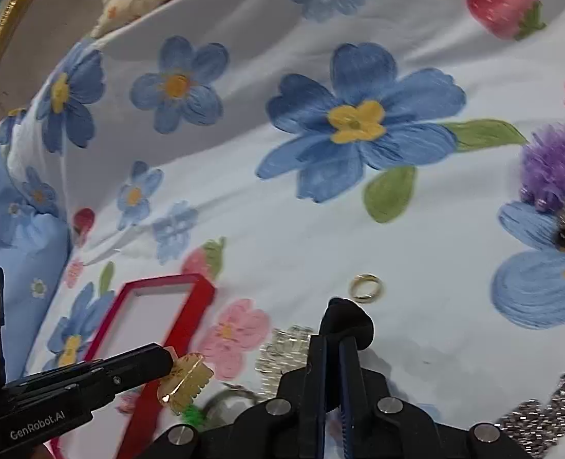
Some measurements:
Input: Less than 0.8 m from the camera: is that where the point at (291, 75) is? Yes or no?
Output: yes
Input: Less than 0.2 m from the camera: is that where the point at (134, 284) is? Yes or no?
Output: no
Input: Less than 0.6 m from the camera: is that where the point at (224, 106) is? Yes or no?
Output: yes
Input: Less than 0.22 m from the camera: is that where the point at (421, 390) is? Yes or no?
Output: yes
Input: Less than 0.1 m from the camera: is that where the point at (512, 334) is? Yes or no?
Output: no
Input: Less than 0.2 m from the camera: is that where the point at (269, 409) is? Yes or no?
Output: yes
